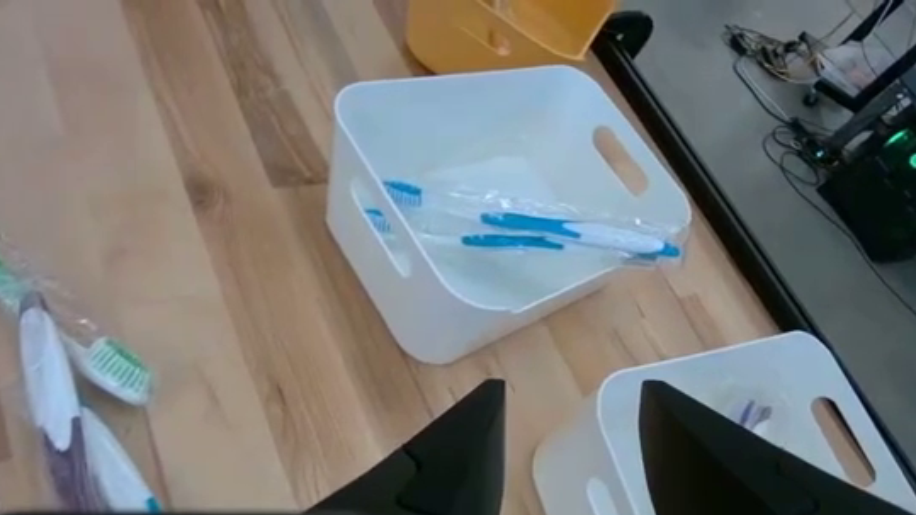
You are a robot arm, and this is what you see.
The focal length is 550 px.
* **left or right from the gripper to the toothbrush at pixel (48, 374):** Left.
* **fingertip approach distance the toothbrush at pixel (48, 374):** 4 inches.
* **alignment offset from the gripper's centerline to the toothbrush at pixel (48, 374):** Left 8 inches, down 2 inches.
